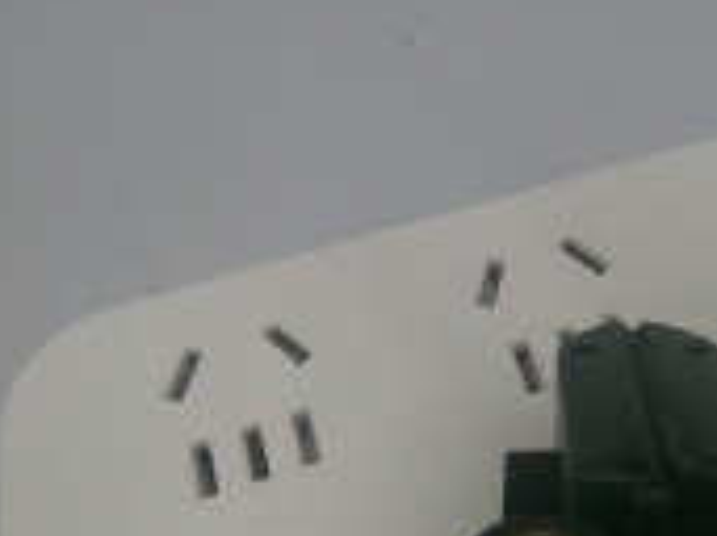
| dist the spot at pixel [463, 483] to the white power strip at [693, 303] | 3.9 cm. |
